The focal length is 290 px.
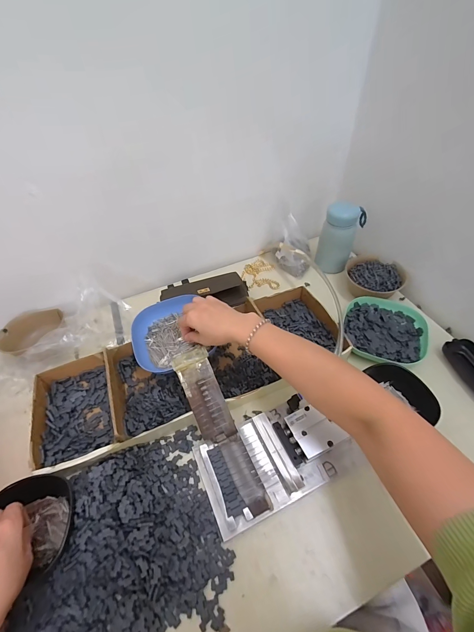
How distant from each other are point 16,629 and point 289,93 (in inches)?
37.92

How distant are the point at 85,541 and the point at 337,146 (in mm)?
794

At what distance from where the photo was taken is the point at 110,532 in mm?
335

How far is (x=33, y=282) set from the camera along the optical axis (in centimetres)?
70.0

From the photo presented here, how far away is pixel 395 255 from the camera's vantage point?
0.58 metres

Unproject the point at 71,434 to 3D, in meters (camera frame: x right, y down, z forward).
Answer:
(-0.251, 0.179, 0.433)

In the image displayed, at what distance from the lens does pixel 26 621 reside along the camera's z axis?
0.31m

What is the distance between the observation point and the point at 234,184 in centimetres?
79.7

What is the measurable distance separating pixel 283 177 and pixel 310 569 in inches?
30.10

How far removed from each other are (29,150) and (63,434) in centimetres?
67.2

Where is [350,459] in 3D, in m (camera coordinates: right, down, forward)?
(0.157, 0.198, 0.395)

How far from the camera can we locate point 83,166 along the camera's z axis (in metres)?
0.76

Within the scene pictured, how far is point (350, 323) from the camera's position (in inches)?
21.21

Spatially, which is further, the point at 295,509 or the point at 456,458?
the point at 295,509

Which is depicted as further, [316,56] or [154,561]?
[316,56]

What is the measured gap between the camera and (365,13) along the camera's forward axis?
47.9cm

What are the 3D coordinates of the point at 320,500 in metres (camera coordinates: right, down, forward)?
(0.110, 0.243, 0.377)

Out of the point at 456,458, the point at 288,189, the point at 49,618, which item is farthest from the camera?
the point at 288,189

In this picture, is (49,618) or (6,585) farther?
(49,618)

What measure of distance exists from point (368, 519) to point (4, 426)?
0.56 meters

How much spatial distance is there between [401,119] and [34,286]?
0.83 metres

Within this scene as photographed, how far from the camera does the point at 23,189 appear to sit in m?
0.69

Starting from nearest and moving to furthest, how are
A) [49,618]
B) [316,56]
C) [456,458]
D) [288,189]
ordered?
[456,458]
[49,618]
[316,56]
[288,189]
